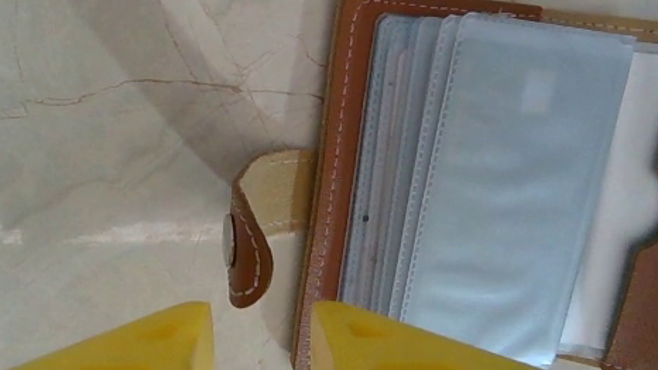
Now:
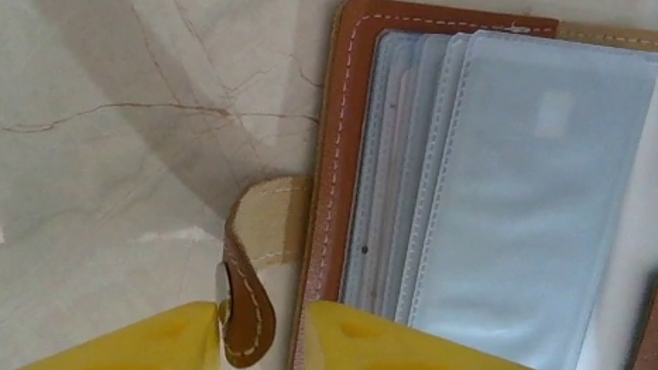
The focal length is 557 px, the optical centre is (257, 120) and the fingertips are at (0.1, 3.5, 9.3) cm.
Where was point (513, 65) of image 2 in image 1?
[500, 45]
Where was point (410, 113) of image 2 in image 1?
[407, 90]
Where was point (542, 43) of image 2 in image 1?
[527, 25]
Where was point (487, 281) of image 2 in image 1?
[479, 247]
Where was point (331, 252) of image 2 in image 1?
[334, 220]
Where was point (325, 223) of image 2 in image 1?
[329, 193]
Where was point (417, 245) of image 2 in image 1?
[414, 211]
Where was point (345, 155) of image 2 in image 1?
[347, 130]
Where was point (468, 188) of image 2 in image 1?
[460, 159]
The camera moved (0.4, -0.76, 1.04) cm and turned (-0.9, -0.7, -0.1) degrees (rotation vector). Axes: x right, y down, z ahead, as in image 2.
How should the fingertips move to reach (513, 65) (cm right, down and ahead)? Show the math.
Same point in image 1: (500, 45)
Lens distortion: small
With the camera's turn undone = (500, 45) rotated by (0.9, 0.7, 0.1) degrees = (509, 36)
Disparity in y = 36 - 65 = -29 px
Pixels from centre = 36 - 120 = -84 px
Depth = (focal length * move down - pixels from centre * move ahead) / disparity = (557 * (-0.76) - (-84) * 1.04) / (-29) = (-423.32 - (-87.36)) / (-29) = -335.96 / (-29) = 11.6 cm
Right of the camera = (x - centre x) * depth / focal length = (513 - 257) * 11.6 / 557 = 5.3 cm
Down from the camera = (y - centre y) * depth / focal length = (65 - 120) * 11.6 / 557 = -1.1 cm
From the fingertips = (right, down, depth) - fingertips = (5.3, -1.1, 11.6) - (0.1, 3.5, 9.3) = (5.2, -4.6, 2.3) cm
Between the fingers? no
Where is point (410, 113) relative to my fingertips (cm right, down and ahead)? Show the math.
Same point in image 1: (407, 90)
Lens distortion: small
With the camera's turn undone = (407, 90) rotated by (0.9, 0.7, 0.1) degrees = (415, 81)
Disparity in y = 81 - 113 = -32 px
Pixels from centre = 81 - 120 = -39 px
Depth = (focal length * move down - pixels from centre * move ahead) / disparity = (557 * (-0.76) - (-39) * 1.04) / (-32) = (-423.32 - (-40.56)) / (-32) = -382.76 / (-32) = 12.0 cm
Right of the camera = (x - centre x) * depth / focal length = (410 - 257) * 12.0 / 557 = 3.3 cm
Down from the camera = (y - centre y) * depth / focal length = (113 - 120) * 12.0 / 557 = -0.2 cm
From the fingertips = (right, down, depth) - fingertips = (3.3, -0.2, 12.0) - (0.1, 3.5, 9.3) = (3.2, -3.7, 2.7) cm
Between the fingers? no
